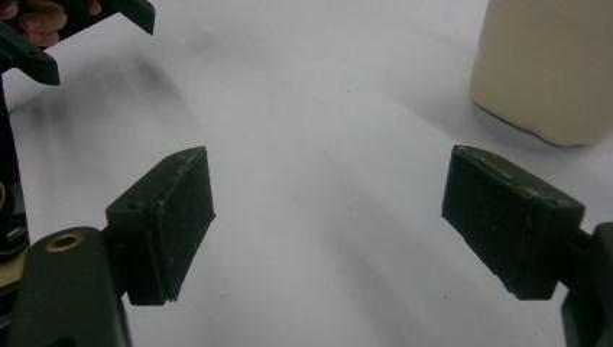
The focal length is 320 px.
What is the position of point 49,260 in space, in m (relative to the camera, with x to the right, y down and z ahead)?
(-0.050, 0.017, 0.061)

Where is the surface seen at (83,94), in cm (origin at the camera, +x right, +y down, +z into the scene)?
(-24.1, -8.5, 33.8)

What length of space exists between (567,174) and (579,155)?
1.6cm

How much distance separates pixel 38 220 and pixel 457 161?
0.299 meters

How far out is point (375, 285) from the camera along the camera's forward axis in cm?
16.4

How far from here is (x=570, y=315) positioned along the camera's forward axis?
0.219ft

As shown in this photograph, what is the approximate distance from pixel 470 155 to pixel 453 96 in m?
0.158

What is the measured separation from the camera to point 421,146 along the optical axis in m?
0.208

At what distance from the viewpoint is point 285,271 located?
0.587ft

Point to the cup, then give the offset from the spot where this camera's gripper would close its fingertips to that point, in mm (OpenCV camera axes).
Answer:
[550, 68], offset (113, -59, 44)

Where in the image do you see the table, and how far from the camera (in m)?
(326,145), 0.226 m

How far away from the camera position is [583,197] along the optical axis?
16.7 cm

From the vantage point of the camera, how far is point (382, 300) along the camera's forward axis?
160 millimetres

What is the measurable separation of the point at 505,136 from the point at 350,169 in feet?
0.328

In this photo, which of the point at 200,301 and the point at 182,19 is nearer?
the point at 200,301

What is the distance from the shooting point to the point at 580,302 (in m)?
0.065

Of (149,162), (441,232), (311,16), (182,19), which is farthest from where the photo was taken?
(182,19)

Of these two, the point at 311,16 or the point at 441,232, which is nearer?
the point at 441,232

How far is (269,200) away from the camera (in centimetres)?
20.9
